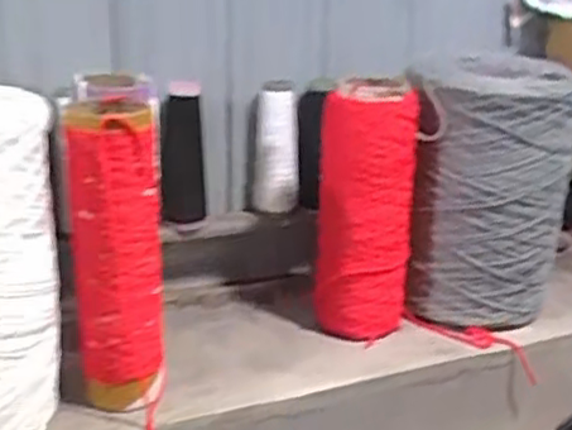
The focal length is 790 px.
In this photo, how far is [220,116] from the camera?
965 millimetres

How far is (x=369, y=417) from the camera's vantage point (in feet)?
2.866

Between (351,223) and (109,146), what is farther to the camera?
(351,223)

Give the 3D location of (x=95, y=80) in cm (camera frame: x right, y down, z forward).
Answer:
(-18.5, -13.1, 77.6)

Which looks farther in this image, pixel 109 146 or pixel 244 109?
pixel 244 109

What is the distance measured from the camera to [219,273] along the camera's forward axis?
102.6 centimetres

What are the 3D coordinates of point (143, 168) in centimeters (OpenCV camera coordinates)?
(-12.6, -4.1, 70.5)

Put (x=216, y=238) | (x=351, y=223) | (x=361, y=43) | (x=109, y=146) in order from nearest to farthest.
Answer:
1. (x=109, y=146)
2. (x=351, y=223)
3. (x=216, y=238)
4. (x=361, y=43)

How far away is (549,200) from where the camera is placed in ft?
2.948

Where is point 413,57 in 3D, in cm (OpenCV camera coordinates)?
(16.4, -20.3, 101.8)

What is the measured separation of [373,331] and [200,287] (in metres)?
0.238

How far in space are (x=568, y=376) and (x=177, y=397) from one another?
486 mm

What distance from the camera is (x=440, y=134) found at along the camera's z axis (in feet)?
2.841

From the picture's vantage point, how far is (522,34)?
1126mm

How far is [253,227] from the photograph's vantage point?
39.46 inches

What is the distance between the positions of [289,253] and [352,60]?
0.954 ft

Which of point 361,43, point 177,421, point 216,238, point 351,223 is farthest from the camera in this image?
point 361,43

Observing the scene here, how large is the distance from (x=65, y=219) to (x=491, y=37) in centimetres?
63.1

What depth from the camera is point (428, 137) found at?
86.4cm

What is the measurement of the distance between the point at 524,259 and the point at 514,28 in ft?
1.239

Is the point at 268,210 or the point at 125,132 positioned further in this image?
the point at 268,210

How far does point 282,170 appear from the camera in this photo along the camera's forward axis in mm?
995

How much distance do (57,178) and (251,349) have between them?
280mm
